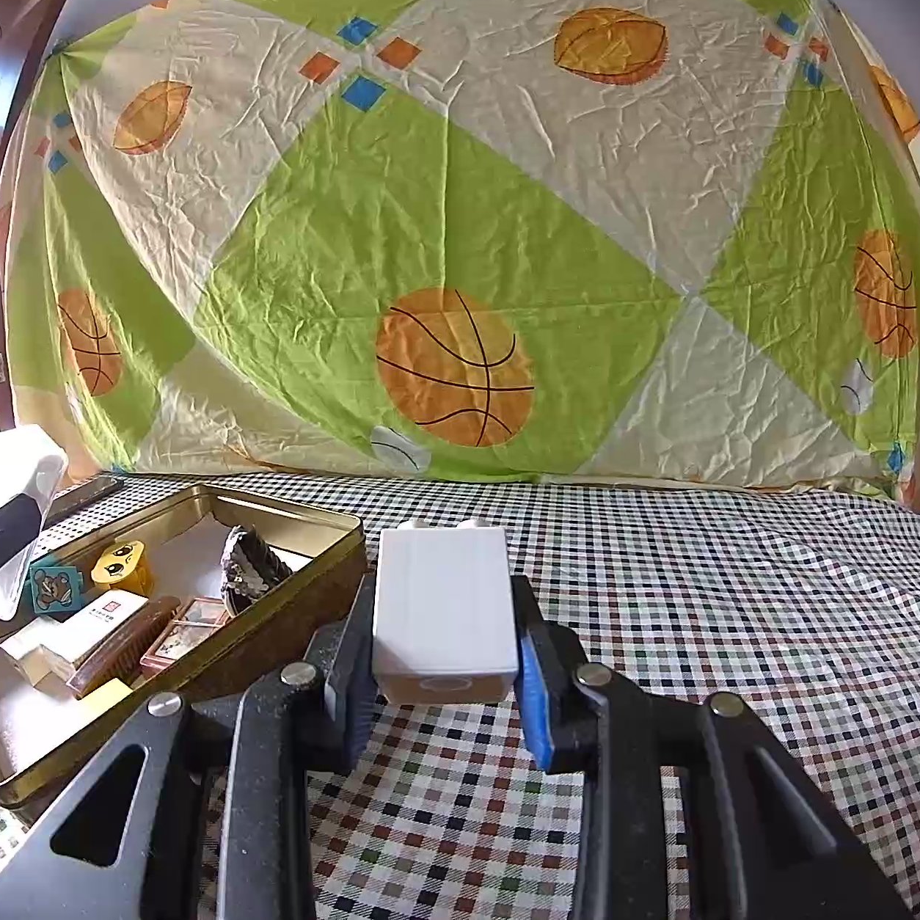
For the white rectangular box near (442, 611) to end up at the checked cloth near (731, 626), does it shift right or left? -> right
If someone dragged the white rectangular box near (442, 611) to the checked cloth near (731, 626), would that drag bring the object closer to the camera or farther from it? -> farther
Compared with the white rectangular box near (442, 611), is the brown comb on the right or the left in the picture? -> left
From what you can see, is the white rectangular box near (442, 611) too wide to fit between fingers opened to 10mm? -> Yep
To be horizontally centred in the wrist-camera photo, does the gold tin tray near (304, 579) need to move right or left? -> right
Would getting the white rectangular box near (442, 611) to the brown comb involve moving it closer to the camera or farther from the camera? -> farther
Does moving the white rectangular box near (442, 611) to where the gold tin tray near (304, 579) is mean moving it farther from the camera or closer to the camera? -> farther
